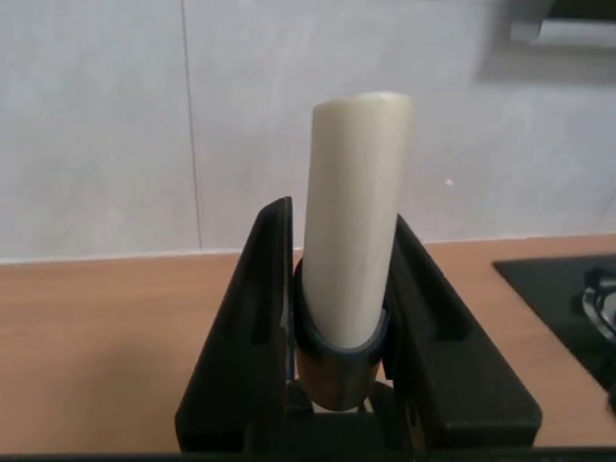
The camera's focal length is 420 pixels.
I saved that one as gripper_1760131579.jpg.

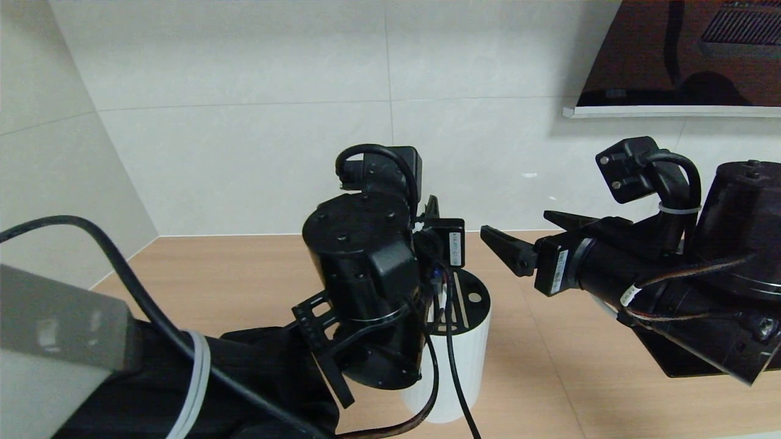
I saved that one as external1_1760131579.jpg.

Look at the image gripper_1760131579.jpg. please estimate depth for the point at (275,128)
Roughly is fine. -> 660 mm.
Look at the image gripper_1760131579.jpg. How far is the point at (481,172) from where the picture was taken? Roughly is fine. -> 808 mm.
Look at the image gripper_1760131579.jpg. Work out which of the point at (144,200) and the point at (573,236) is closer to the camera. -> The point at (144,200).
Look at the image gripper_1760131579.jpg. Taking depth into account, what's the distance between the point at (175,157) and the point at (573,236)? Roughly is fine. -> 886 mm.
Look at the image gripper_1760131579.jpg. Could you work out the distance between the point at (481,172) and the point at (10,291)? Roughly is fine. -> 814 mm.
